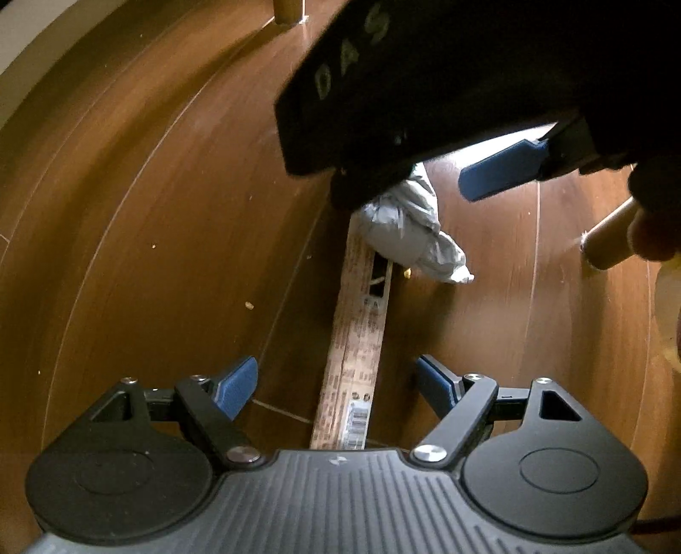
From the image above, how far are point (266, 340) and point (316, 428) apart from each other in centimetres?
5.4

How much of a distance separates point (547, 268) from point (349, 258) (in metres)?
0.146

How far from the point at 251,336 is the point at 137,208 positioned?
0.391ft

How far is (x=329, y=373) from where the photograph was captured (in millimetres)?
163

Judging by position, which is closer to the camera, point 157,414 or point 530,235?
point 157,414

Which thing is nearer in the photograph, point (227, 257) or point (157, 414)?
point (157, 414)

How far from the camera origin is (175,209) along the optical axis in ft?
0.599

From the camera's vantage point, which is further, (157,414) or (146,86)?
(146,86)

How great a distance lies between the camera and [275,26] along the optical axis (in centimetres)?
24.1

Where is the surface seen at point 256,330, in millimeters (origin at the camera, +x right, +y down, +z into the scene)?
(-43, 26, 167)

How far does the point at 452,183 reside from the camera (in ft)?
0.656

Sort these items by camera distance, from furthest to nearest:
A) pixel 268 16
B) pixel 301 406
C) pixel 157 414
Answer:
pixel 268 16 → pixel 301 406 → pixel 157 414

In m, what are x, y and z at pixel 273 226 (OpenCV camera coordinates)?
(-0.037, -0.033, 0.183)

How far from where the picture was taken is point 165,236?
17.7cm

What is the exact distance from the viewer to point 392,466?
0.057m

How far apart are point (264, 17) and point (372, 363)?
0.352 meters

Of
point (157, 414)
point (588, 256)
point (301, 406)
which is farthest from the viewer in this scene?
point (588, 256)

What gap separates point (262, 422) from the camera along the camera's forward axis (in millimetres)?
155

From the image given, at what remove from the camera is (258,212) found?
18.5 centimetres

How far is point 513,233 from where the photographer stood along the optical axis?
0.651 ft

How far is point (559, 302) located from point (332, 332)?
16.4 centimetres

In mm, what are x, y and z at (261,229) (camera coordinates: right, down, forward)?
(-44, -31, 182)
